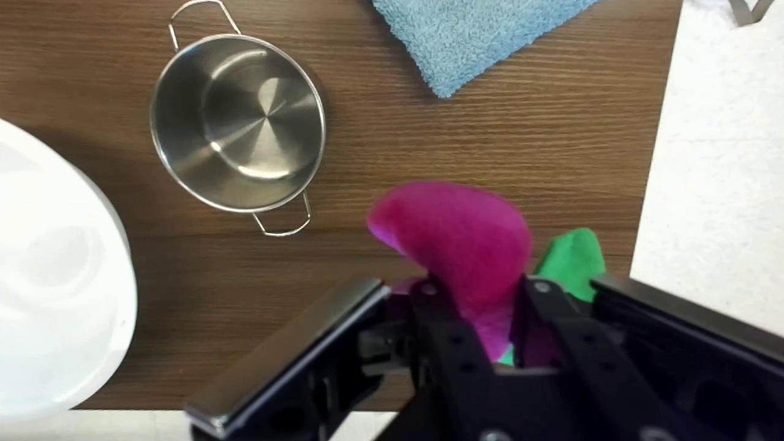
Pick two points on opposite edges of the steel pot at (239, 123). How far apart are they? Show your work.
Physical span ≈ 10.4 cm
Edge pixels: (152, 99), (325, 133)
Apparent span = √((325 − 152)² + (133 − 99)²) = 176 px
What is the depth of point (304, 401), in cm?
8.7
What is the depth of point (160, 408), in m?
0.38
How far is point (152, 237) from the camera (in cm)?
33.1
